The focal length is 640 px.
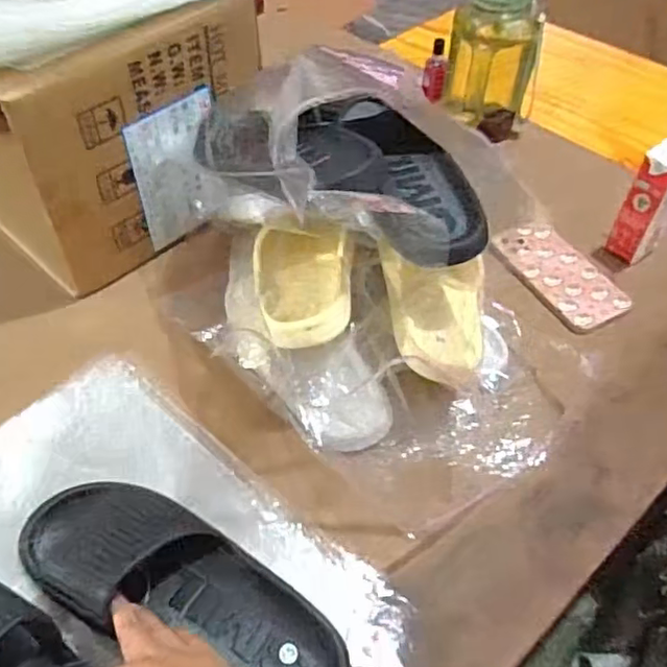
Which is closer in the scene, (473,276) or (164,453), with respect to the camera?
(164,453)

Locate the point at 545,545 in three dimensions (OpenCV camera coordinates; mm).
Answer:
(177, 179, 530)

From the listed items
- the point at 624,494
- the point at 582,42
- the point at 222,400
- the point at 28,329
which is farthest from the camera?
the point at 582,42

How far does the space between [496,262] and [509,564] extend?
351mm

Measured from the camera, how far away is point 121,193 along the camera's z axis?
649 millimetres

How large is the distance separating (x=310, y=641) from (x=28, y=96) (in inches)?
19.19

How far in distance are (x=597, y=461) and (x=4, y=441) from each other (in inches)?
21.03

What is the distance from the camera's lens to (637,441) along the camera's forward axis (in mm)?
592

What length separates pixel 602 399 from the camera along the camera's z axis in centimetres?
61.7

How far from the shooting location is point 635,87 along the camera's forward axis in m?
1.043

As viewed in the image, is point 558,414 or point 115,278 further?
point 115,278

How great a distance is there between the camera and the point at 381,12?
252.0 centimetres

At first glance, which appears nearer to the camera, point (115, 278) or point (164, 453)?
point (164, 453)

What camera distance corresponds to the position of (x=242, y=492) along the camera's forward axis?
1.789 ft

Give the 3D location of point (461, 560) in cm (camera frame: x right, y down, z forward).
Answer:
(10.5, 18.7, 51.6)

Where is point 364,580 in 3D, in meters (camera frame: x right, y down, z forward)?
(0.024, 0.196, 0.494)

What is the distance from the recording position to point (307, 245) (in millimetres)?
646

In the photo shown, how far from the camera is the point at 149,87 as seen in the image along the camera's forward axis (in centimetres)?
61.4

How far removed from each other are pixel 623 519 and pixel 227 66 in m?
0.572

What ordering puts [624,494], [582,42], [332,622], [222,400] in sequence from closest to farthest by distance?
[332,622], [624,494], [222,400], [582,42]

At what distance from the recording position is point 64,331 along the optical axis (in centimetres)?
68.6

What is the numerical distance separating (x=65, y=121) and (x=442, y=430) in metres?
0.431

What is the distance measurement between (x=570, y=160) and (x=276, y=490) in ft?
2.094
